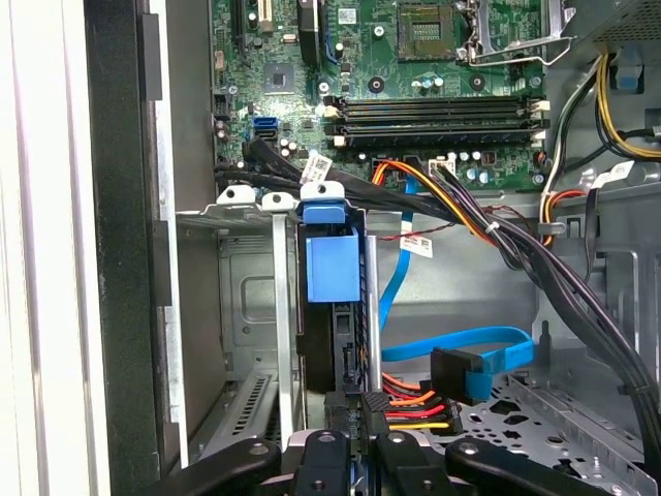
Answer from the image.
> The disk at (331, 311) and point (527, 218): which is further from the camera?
point (527, 218)
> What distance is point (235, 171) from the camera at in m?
0.287
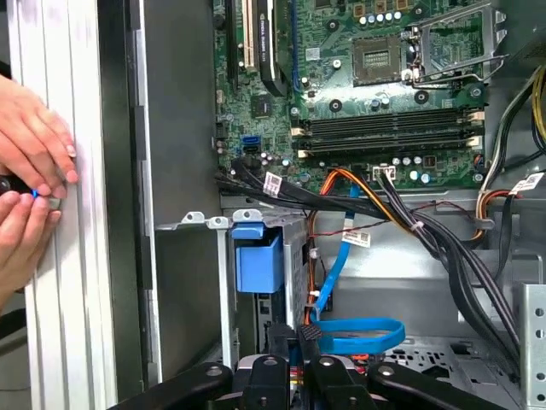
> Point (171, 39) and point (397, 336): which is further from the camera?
point (171, 39)
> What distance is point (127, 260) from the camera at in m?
0.197
